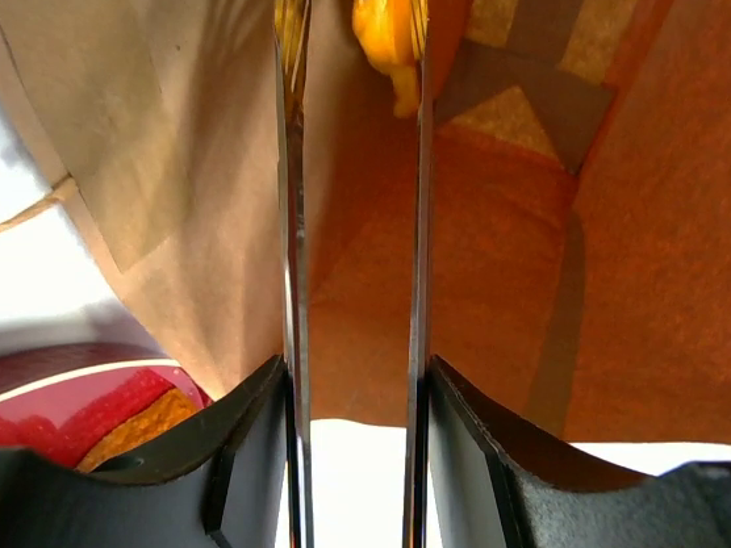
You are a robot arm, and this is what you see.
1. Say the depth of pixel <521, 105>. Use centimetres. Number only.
30
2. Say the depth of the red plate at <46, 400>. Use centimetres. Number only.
20
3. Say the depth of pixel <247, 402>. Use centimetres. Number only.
10
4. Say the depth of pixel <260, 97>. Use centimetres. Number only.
20
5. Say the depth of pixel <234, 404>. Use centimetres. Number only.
10
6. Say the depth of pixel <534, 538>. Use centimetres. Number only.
6
